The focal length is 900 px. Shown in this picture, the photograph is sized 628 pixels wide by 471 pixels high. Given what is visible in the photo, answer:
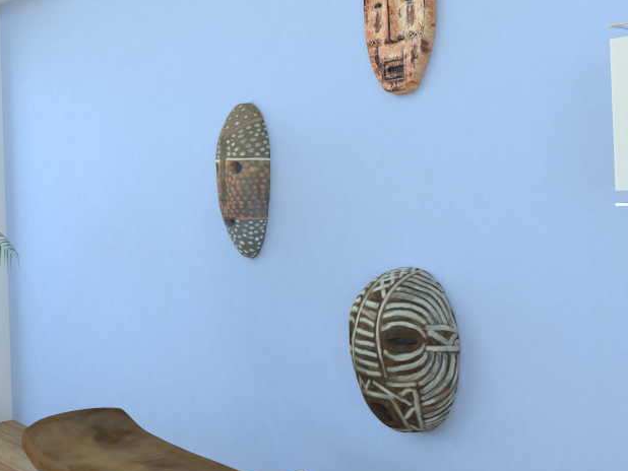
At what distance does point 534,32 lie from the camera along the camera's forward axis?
7.10 ft

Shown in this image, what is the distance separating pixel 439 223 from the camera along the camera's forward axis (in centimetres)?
246

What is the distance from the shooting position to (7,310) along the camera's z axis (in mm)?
4940

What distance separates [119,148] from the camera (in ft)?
12.7

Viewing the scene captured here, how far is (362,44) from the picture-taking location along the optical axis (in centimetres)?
265

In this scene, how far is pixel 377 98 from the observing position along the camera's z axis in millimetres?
2617

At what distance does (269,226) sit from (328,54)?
2.10 feet

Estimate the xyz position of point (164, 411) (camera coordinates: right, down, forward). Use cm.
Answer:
(-59, 70, 371)

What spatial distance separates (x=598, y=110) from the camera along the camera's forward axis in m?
2.04

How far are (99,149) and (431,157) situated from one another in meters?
2.02

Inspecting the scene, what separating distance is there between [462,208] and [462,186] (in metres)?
0.06

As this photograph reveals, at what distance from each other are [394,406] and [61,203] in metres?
2.46

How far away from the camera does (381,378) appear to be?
2431 millimetres

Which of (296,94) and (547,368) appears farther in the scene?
(296,94)

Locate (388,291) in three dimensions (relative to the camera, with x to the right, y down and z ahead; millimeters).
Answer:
(204, 153, 2454)

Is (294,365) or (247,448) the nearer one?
(294,365)

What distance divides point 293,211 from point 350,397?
62 centimetres

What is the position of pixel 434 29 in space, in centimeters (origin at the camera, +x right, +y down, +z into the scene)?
(33, -56, 242)

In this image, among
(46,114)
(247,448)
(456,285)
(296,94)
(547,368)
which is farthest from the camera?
(46,114)

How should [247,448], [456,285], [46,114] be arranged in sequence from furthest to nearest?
1. [46,114]
2. [247,448]
3. [456,285]

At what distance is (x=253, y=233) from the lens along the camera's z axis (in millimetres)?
3081

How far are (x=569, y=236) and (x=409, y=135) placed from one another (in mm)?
601

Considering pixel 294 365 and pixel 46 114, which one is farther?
pixel 46 114
